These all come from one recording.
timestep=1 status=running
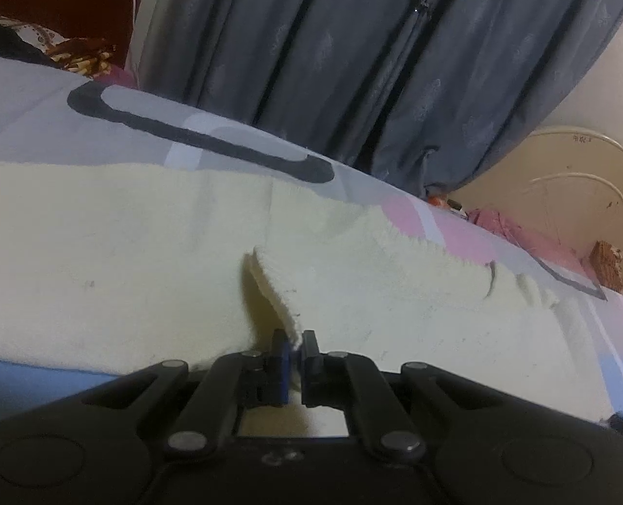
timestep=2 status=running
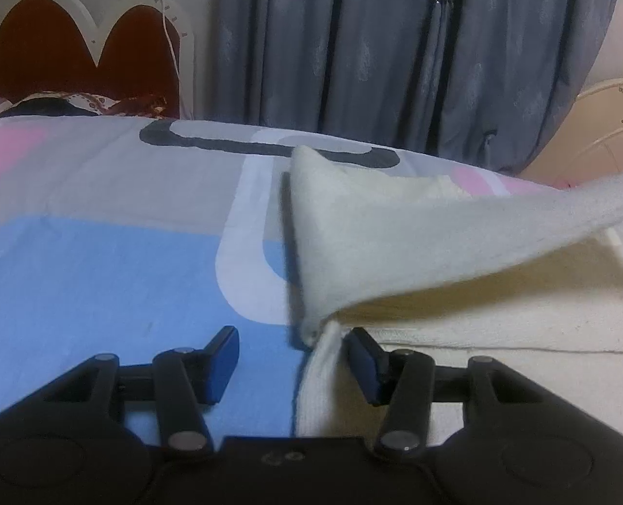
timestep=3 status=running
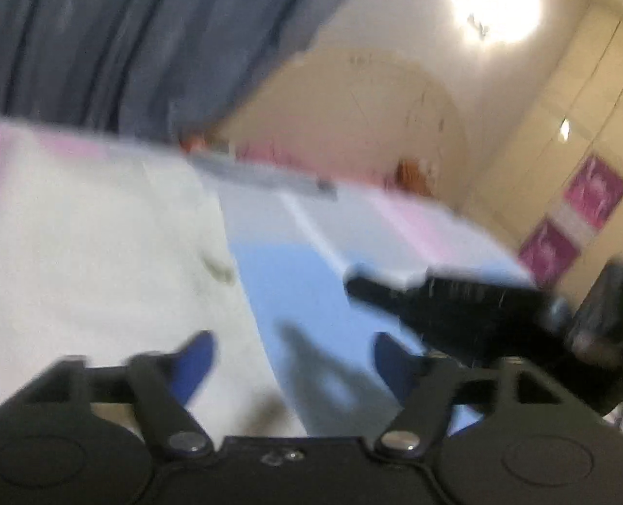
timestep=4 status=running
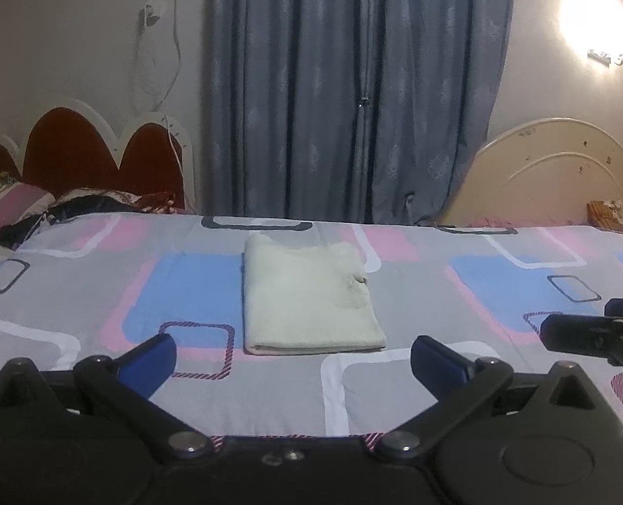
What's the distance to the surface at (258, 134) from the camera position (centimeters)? 149.1 cm
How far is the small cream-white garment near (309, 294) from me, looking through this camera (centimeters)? 49.4 cm
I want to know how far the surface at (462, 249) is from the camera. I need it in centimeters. 75.3 cm
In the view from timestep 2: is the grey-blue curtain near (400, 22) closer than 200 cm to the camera Yep
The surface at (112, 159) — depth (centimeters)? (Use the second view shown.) 25.6 cm
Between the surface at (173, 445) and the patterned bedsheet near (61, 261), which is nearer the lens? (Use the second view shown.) The surface at (173, 445)
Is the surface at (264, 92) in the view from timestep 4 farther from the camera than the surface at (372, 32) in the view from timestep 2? Yep
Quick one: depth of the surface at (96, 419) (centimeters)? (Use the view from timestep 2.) 5.9 cm
